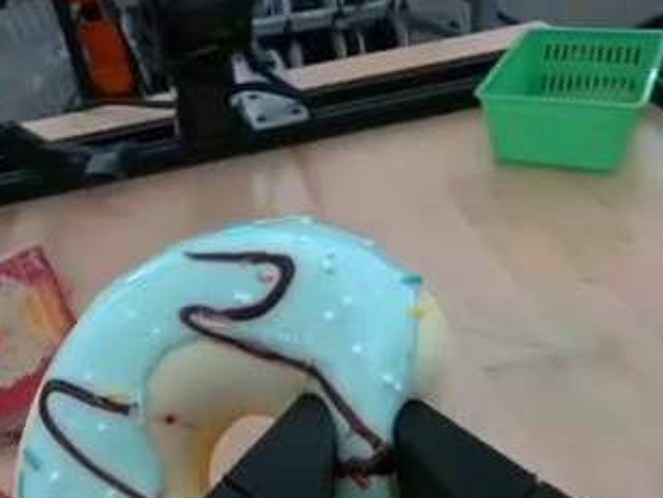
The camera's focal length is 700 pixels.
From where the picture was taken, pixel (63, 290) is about 18 inches away.
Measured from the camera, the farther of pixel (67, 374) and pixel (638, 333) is pixel (638, 333).
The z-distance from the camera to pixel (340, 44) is 85 inches.
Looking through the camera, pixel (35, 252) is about 19 inches away.
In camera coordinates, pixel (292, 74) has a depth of 29 inches.
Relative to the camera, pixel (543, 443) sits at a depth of 13 inches.
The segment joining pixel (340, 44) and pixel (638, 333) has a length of 76 inches.
